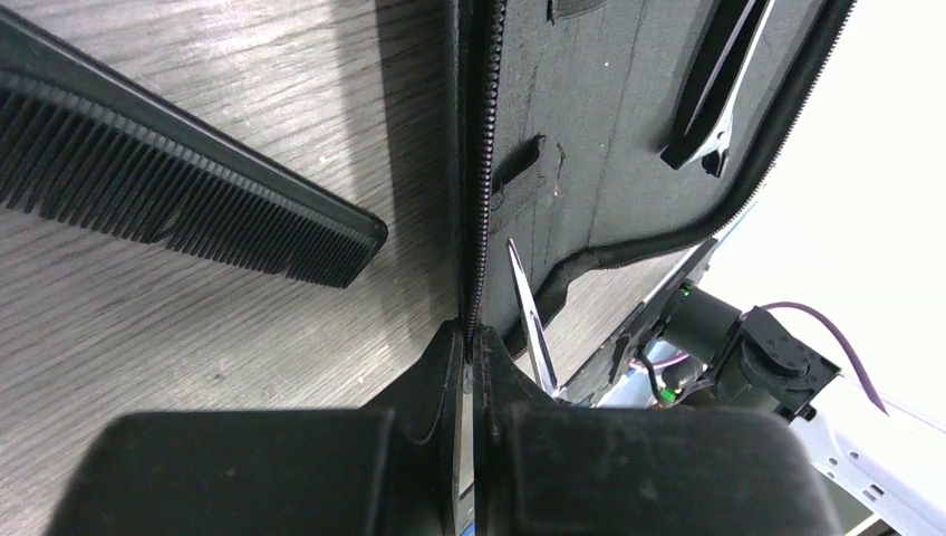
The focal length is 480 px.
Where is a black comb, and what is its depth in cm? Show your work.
Position in the image: (116, 164)
Opposite edges: (128, 238), (195, 118)
Apparent span = sqrt((195 - 128)**2 + (238 - 118)**2) = 137 px
True span ~ 2.3 cm
Distance = focal length * true span / apparent span = 480 * 2.3 / 137 = 8.1 cm
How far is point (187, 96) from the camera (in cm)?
7.8
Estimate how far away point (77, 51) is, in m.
0.064
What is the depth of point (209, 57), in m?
0.077
